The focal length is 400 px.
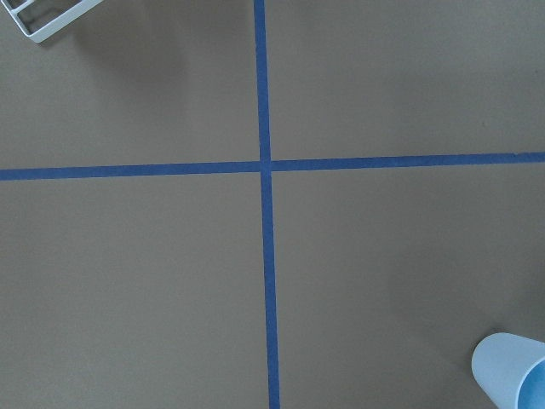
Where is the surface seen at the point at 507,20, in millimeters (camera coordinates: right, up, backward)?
(221, 175, -371)

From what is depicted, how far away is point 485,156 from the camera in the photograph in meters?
0.370

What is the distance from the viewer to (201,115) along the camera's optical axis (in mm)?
365

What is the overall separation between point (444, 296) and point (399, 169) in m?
0.125

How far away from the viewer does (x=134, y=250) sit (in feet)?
1.194

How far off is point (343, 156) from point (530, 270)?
20.6 centimetres

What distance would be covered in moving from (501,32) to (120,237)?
40.3 centimetres

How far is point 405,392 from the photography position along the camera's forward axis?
1.209 feet

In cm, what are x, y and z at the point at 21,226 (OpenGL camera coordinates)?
(-23.0, -1.8, -36.2)

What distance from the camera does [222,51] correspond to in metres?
0.366

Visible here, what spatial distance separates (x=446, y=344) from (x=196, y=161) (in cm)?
28.9

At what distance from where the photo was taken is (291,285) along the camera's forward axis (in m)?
0.367

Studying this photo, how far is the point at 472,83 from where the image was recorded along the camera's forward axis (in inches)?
14.57

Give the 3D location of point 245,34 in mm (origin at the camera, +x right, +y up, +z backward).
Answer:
(-25, 159, -366)

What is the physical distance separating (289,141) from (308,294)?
0.143m

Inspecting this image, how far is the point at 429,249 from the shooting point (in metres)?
0.369

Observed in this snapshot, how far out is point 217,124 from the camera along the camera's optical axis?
365 millimetres

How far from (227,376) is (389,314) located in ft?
0.525
